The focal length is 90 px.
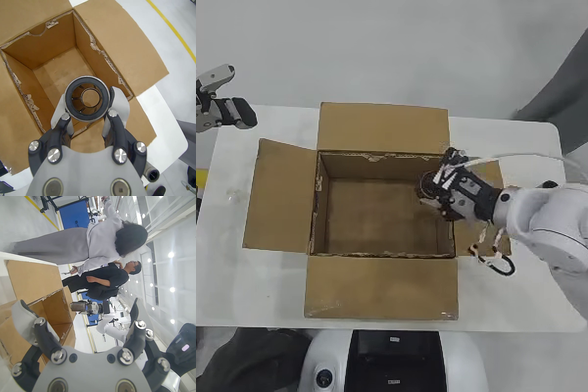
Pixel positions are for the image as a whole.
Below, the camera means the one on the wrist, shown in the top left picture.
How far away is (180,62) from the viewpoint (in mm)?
1253

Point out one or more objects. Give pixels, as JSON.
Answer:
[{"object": "short metal cylinder", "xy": [86, 98]}]

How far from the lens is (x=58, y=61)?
354 mm

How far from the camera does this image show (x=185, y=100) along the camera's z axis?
46.64 inches

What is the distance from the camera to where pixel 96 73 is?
35.7cm

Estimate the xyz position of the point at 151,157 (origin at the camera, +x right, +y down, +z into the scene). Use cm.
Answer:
(22.6, 25.7, 38.6)

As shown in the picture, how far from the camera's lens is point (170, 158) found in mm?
398

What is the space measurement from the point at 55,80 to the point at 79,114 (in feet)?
1.019

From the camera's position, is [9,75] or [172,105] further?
[172,105]

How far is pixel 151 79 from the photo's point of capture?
231mm

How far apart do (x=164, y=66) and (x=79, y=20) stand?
26.7 centimetres

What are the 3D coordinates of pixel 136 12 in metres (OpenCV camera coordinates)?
(0.591, -1.296, 1.242)

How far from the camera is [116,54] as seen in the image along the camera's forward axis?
0.224 m

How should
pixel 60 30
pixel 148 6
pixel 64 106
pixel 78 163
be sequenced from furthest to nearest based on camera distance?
pixel 148 6 → pixel 60 30 → pixel 64 106 → pixel 78 163

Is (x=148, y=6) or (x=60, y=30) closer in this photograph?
(x=60, y=30)

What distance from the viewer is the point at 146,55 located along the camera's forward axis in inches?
9.05

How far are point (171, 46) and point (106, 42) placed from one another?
1.613 m

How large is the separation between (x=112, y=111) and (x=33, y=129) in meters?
0.195
